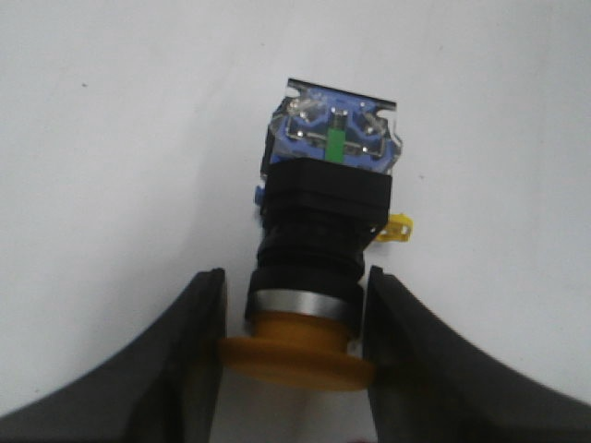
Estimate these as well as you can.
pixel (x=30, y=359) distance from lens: 11.6 cm
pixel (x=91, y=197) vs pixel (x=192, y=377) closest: pixel (x=192, y=377)
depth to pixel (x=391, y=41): 18.1 cm
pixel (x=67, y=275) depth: 12.5 cm
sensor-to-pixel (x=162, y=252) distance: 13.1 cm
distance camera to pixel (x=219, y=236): 13.4 cm
